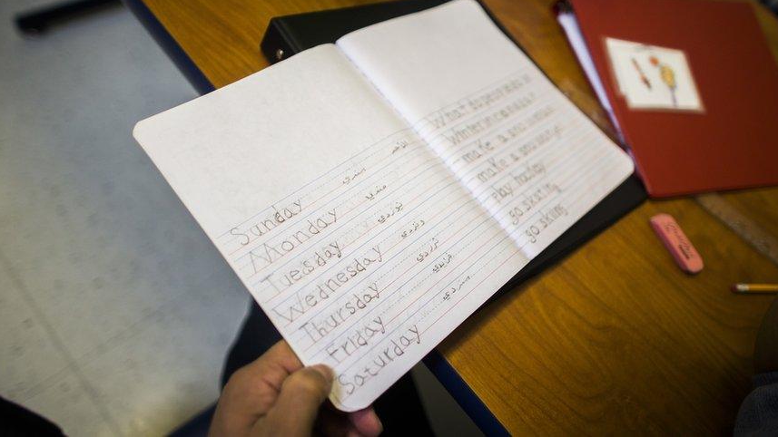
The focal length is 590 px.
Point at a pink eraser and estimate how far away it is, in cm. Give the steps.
Position in the image: (677, 243)
Edges: (655, 215), (698, 271)
Apparent size = √((698 − 655)² + (271 − 215)²) = 71 px
Real size ≈ 6.0 cm
Depth = focal length × real size ÷ apparent size = 590 × 6.0 ÷ 71 = 49.9 cm
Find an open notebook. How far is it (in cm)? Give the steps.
Position in the image: (384, 186)
Edges: (202, 226), (602, 135)
Apparent size = √((602 − 202)² + (226 − 135)²) = 410 px
Real size ≈ 27.7 cm
Depth = focal length × real size ÷ apparent size = 590 × 27.7 ÷ 410 = 39.9 cm
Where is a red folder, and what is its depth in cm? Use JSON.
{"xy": [724, 87], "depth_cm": 63.9}
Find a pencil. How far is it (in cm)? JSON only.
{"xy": [756, 287], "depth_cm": 50.2}
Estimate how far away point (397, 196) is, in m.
0.396
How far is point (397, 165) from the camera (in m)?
0.409
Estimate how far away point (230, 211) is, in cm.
35.0
